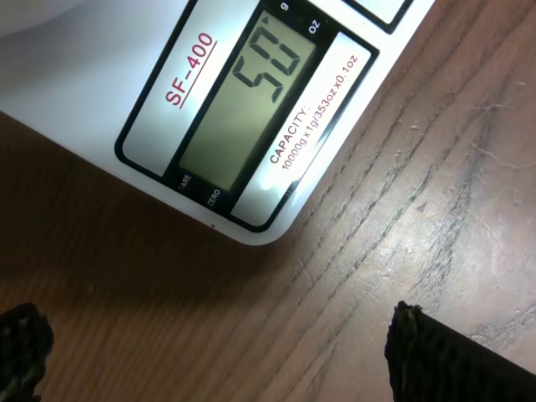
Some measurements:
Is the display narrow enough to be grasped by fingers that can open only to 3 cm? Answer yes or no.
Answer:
yes
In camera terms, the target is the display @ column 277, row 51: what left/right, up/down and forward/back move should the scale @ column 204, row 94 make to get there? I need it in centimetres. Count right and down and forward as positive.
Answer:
[+2.2, -1.3, -0.2]
